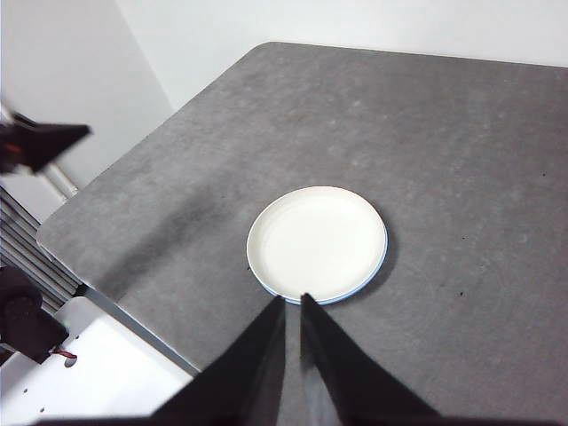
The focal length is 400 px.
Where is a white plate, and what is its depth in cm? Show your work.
Pixel: (316, 243)
Edges: (247, 245), (386, 245)
Size in pixels = 386 - 247 = 139 px
Actual size ≈ 20.5 cm
Distance = focal length · actual size / size in pixels = 400 · 20.5 / 139 = 59.0 cm
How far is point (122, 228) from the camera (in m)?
0.740
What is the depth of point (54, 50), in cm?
127.2
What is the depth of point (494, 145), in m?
0.646
